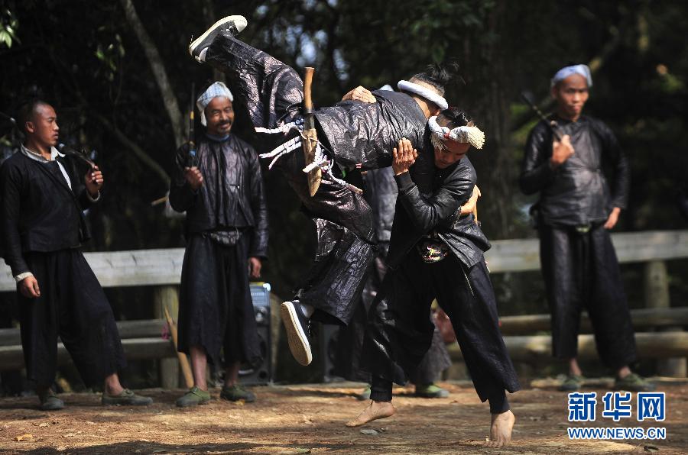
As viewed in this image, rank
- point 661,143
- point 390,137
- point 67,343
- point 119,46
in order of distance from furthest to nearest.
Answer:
point 661,143 → point 119,46 → point 67,343 → point 390,137

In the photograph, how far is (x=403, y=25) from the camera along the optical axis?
69.6 ft

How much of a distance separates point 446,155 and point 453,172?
0.21 m

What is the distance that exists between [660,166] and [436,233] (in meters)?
19.8

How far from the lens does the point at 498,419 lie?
11.8 meters

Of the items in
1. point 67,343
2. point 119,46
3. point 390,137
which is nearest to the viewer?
point 390,137

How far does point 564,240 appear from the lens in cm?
1723

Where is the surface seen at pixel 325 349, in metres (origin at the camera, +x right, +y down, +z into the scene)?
(-0.15, 1.00, 17.95)

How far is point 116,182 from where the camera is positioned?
20344mm

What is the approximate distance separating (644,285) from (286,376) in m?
3.74

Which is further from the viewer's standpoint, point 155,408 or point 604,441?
point 155,408

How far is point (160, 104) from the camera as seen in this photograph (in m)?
21.1

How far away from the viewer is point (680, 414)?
1522cm

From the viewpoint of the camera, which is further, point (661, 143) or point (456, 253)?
point (661, 143)

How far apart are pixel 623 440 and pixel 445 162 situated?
2.43m

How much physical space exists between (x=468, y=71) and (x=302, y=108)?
11011mm

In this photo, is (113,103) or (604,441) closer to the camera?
(604,441)

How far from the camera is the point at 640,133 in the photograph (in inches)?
1273

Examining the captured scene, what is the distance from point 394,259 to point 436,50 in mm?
7875

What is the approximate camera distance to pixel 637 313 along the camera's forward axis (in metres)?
19.0

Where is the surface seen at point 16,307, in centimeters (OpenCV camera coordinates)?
(-278, 68, 1850)

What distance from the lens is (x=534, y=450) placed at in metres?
11.5

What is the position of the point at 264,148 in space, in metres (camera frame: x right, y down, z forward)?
(-0.73, -0.73, 20.02)
